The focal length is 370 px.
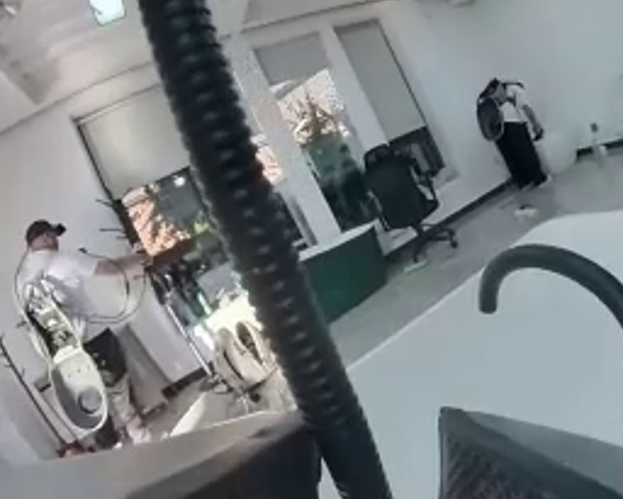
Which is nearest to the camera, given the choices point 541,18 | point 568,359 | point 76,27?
point 568,359

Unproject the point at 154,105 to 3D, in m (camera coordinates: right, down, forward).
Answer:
(-1.506, -1.324, 3.266)

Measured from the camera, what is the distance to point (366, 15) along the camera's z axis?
3.685 metres

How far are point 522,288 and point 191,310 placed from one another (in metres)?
3.069

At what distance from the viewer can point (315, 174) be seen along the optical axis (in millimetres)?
3743

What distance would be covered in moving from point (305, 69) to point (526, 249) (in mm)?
3826

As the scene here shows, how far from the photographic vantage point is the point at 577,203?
256.4 centimetres

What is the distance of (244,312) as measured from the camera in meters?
3.528

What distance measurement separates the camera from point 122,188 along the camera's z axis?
3.255 metres

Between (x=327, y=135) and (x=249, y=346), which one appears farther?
(x=327, y=135)

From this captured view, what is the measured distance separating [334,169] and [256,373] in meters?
2.223

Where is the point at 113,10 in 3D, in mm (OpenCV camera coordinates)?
(-1259, -1420, 1916)

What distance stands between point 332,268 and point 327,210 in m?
0.946

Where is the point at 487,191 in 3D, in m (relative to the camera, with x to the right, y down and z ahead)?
(2.146, -0.713, 4.109)

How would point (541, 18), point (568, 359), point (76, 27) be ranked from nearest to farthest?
point (568, 359) < point (76, 27) < point (541, 18)

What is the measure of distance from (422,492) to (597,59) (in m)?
4.374

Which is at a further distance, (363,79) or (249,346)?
(363,79)

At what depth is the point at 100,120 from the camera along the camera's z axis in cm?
314.7

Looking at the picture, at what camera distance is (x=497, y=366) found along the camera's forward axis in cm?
93.1

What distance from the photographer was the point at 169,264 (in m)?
3.418

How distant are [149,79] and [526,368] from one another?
11.864ft

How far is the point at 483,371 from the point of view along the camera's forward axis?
927mm

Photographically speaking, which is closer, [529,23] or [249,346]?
[249,346]
